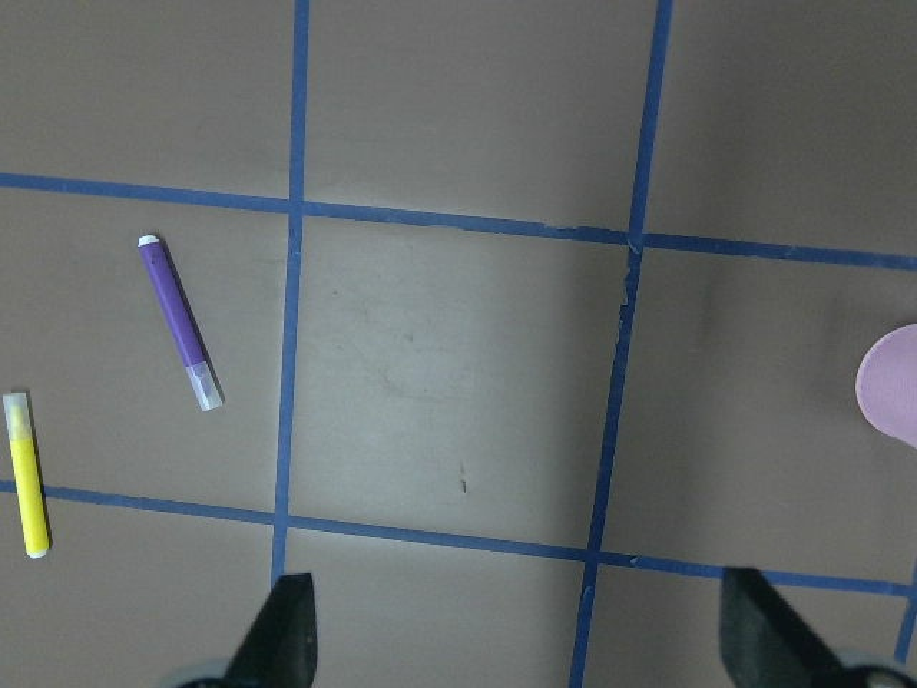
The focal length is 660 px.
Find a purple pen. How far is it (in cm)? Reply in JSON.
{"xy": [154, 257], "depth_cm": 47.3}
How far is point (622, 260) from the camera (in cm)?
46.4
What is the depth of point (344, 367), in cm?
49.1
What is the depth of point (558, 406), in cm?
48.6
